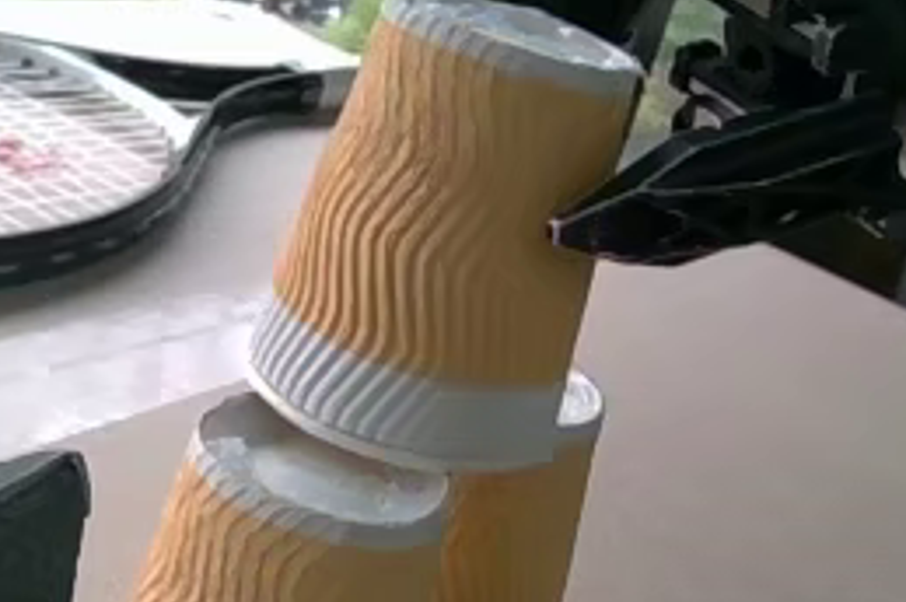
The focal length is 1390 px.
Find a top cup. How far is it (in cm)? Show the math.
Position in the image: (421, 320)
Opposite edges: (308, 199), (594, 267)
Apparent size = sqrt((594 - 308)**2 + (267 - 199)**2) = 294 px
Actual size ~ 5.8 cm
Distance = focal length * actual size / apparent size = 1390 * 5.8 / 294 = 27.4 cm
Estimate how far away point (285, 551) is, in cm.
26.0
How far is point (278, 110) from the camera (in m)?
0.747
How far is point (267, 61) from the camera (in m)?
0.809
